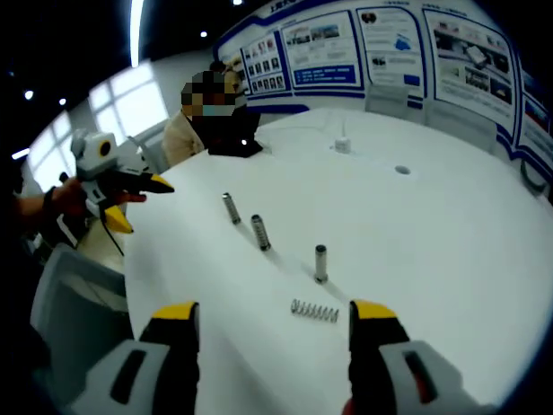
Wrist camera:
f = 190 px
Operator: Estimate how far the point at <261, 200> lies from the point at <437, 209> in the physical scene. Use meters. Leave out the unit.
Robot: 0.34
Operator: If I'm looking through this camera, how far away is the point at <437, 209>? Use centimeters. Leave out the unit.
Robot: 25
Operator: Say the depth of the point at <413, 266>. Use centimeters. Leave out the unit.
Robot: 19
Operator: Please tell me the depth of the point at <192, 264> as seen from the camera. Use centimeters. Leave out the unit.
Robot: 26
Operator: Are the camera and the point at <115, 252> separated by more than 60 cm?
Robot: Yes
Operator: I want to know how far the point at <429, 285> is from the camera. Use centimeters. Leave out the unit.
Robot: 16
